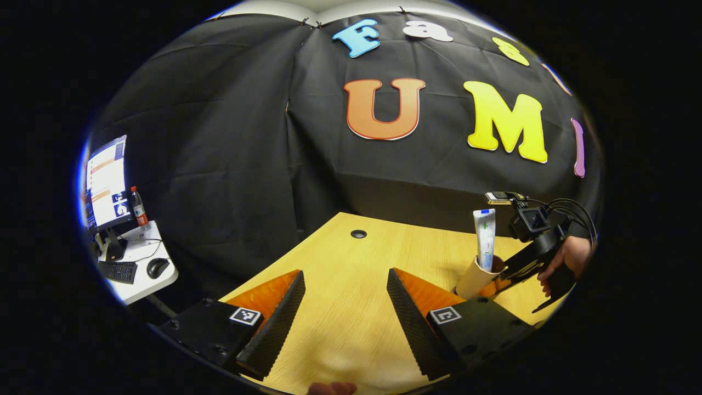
* **depth excess of the spot at (473, 114) over the tube at pixel (485, 236):** 16cm
* **far object the spot at (471, 272) vs the spot at (421, 147):** the spot at (421, 147)
* **distance the tube at pixel (485, 236) to the spot at (381, 154):** 43cm
* **the spot at (428, 305)/the spot at (234, 164) closer to camera:** the spot at (428, 305)
* **the spot at (381, 154) depth estimate:** 56cm
* **camera range to the spot at (242, 289):** 24cm
* **the spot at (234, 164) / the spot at (242, 289) distance:** 46cm
